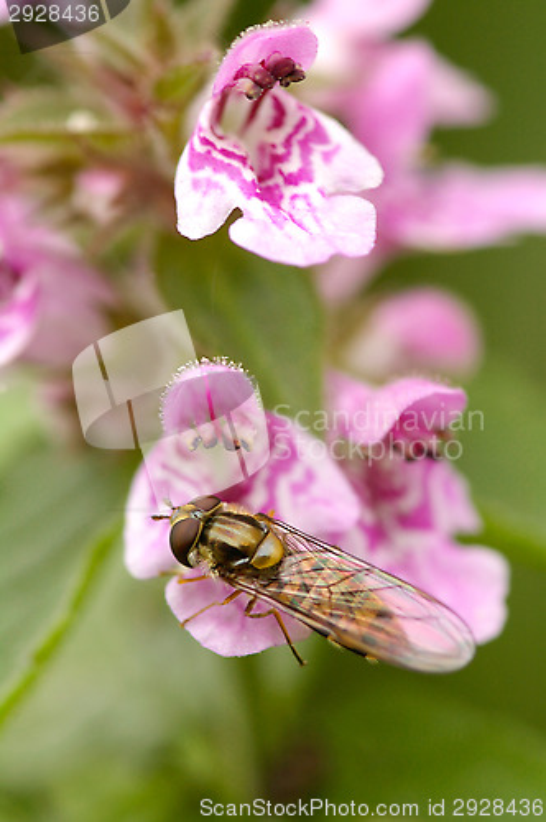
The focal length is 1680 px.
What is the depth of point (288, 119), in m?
0.054
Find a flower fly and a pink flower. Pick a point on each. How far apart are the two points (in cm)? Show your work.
Flower fly: pixel (318, 589), depth ≈ 5.1 cm
Pink flower: pixel (267, 492), depth ≈ 5.4 cm
Offset in the image plane ≈ 0.3 cm
Depth offset = 5.4 - 5.1 = 0.3 cm
Straight-line distance = √(offset in the image plane² + depth offset²) = √(0.3² + 0.3²) = 0.4 cm
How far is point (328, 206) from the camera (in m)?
0.051
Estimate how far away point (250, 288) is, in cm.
5.7
